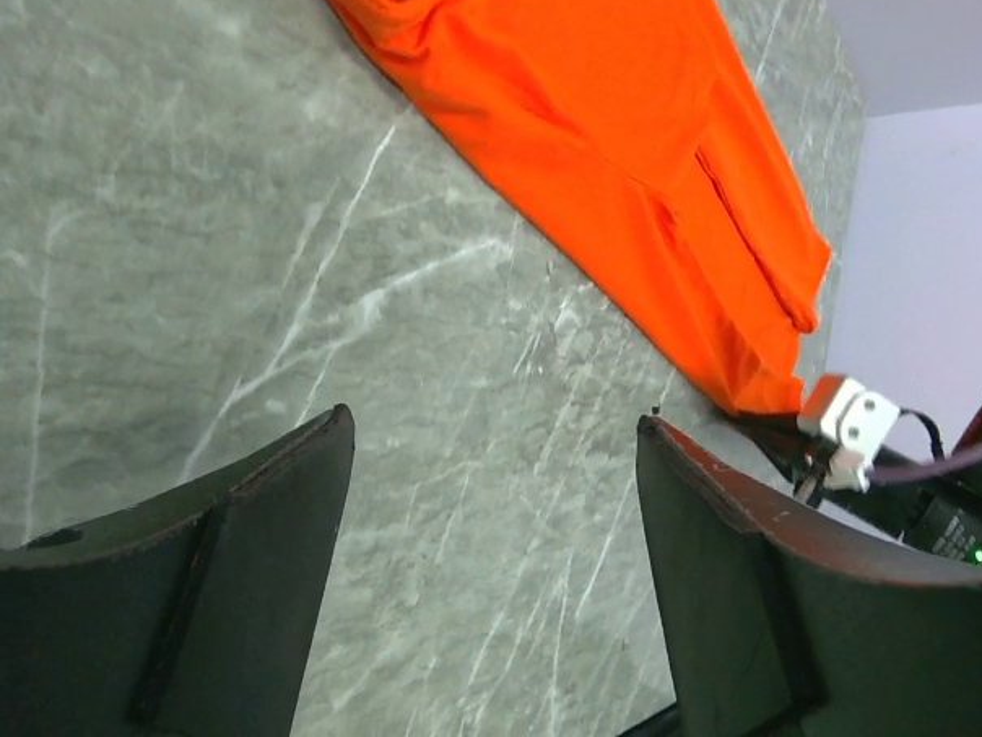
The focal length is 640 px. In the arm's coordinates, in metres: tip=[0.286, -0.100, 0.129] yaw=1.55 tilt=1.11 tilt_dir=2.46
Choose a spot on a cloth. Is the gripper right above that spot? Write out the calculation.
Cloth: pixel (587, 82)
Going straight down, the gripper lands at: (242, 376)
Gap right in the picture ≈ 0.191 m
Gap up in the picture ≈ 0.144 m
Picture right, in the arm's axes = (cos(yaw), sin(yaw)) = (cos(1.55), sin(1.55)) = (0.021, 1.000)
Picture up, in the arm's axes = (-sin(yaw), cos(yaw)) = (-1.000, 0.021)
Move = gap right × picture right + gap up × picture up = 0.191 × (0.021, 1.000) + 0.144 × (-1.000, 0.021) = (-0.140, 0.194) m
Goal = tip + move = (0.286, -0.100) + (-0.140, 0.194) = (0.146, 0.094) m
Length of the move = √((-0.140)² + 0.194²) = 0.239 m
Lined up (within 0.02 m)? 0.239 ≥ 0.02, so no
